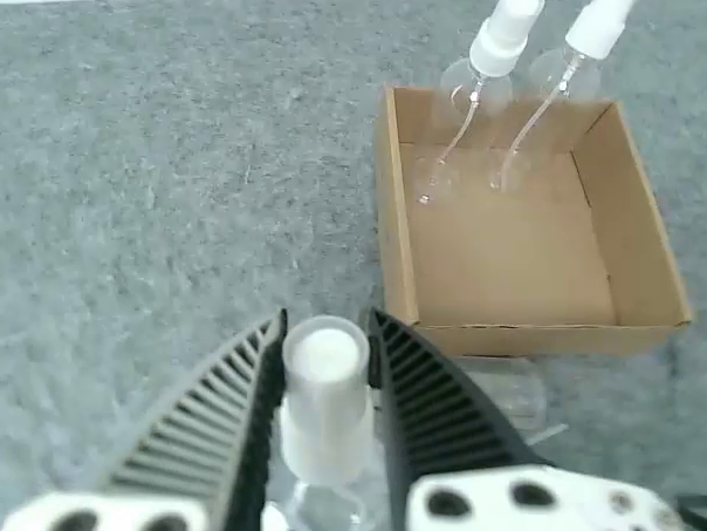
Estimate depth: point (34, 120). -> It's roughly 15.1 inches from the lens.
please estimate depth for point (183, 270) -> Maybe 13.3 inches.
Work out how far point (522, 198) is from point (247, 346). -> That's roughly 12.6 inches.
